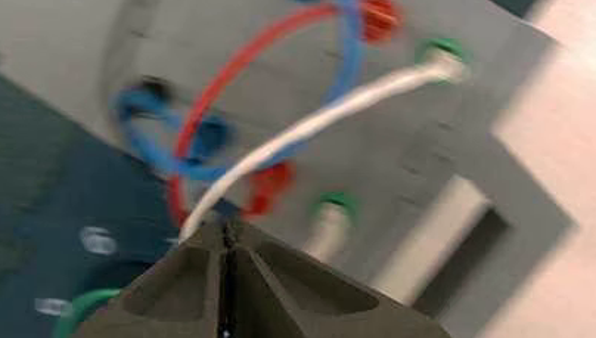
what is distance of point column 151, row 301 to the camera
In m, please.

0.091 meters

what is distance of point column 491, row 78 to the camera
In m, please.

0.191 meters

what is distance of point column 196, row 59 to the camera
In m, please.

0.190 meters

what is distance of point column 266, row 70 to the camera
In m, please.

0.190 meters

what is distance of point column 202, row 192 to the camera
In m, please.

0.201 meters

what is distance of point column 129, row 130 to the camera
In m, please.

0.196 meters

